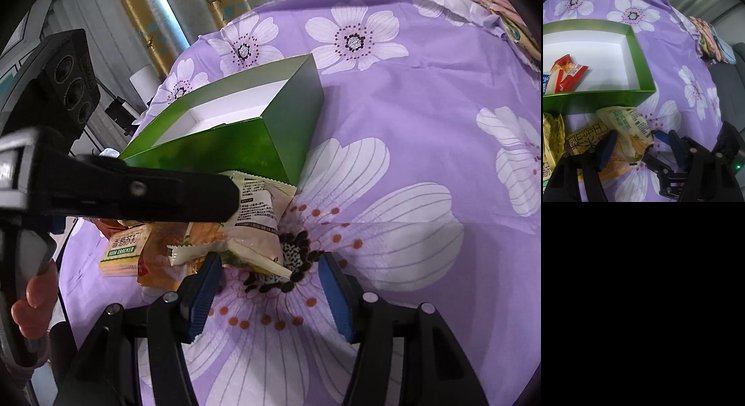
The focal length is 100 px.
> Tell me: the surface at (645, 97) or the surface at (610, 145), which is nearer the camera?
the surface at (610, 145)
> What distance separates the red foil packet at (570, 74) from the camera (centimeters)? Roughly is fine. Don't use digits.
twelve centimetres
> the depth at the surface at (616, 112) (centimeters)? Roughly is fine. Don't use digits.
thirteen centimetres
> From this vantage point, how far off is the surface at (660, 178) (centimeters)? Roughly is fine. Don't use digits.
nine centimetres
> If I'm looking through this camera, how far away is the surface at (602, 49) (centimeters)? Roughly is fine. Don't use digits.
twenty centimetres
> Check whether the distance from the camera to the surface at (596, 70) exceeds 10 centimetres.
yep
